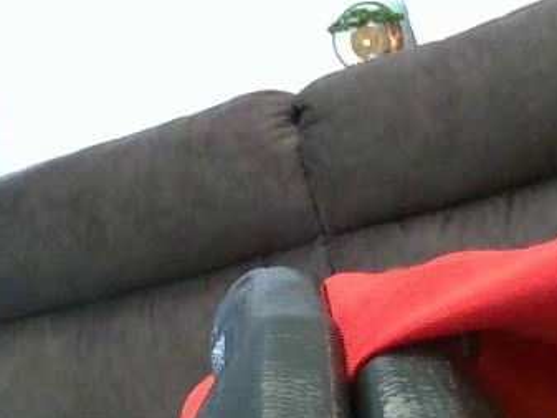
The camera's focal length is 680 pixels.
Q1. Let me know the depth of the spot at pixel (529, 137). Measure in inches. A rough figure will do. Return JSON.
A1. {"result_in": 32}

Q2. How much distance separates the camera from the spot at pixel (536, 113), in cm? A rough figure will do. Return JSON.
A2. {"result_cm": 82}

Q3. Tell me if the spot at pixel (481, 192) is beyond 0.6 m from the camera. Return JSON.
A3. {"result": true}

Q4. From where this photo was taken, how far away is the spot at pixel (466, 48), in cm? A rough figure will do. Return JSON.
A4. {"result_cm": 85}

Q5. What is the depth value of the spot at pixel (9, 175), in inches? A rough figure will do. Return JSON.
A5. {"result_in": 39}

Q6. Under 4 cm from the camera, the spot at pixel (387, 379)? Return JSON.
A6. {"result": false}

